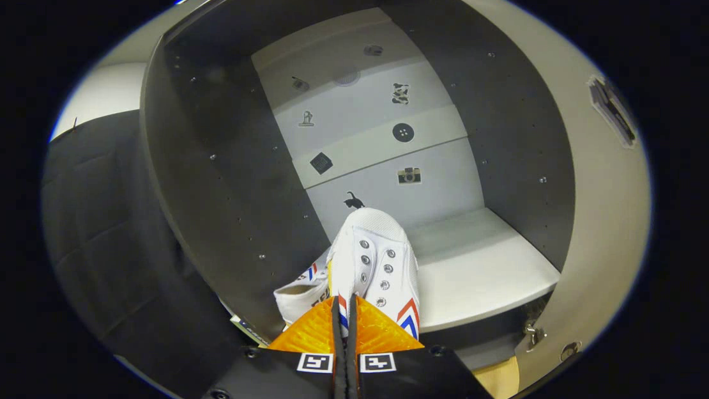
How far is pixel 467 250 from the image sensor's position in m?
0.258

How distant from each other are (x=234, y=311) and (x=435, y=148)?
1.337 ft

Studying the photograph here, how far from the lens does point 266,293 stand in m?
0.210

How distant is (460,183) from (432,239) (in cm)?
13.5

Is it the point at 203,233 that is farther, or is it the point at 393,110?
the point at 393,110

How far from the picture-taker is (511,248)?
0.216m

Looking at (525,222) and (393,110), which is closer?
(525,222)

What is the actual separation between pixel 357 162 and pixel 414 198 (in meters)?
0.132

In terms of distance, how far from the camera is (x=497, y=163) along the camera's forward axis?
25.6cm

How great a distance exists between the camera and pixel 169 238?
0.545 meters

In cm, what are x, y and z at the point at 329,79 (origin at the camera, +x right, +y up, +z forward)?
(-4.7, 27.5, 35.1)

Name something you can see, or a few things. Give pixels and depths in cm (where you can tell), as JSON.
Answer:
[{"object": "white canvas shoe", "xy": [372, 256]}, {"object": "open door", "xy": [605, 185]}, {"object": "shoe cabinet", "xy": [381, 166], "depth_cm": 37.6}, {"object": "smooth pale shelf", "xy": [483, 268], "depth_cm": 20.8}]

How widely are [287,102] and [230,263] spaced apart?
1.192 ft

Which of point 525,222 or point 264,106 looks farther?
point 264,106

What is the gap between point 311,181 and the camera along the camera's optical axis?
40.5 centimetres

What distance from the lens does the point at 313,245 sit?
35.7 centimetres

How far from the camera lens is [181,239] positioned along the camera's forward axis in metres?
0.144

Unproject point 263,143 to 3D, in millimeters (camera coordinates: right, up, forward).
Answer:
(-156, 113, 328)
